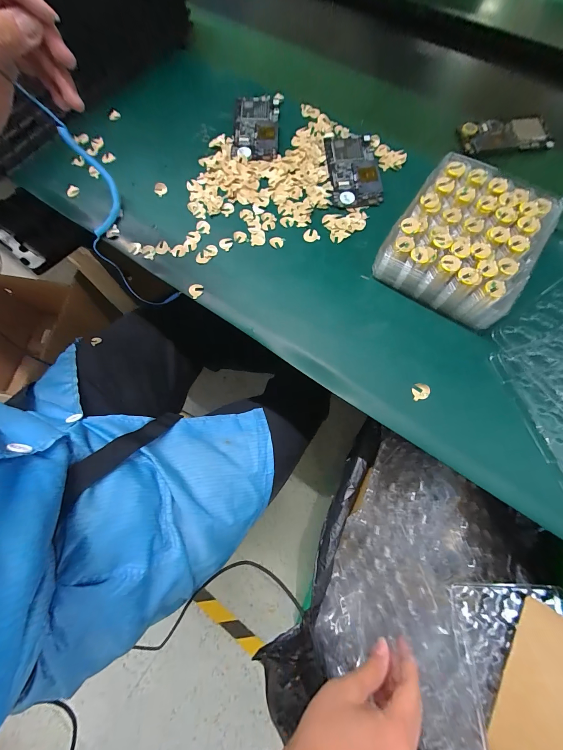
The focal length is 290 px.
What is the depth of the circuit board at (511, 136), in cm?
40.4
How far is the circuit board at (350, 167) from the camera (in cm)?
39.1
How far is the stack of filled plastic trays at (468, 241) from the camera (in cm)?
33.4
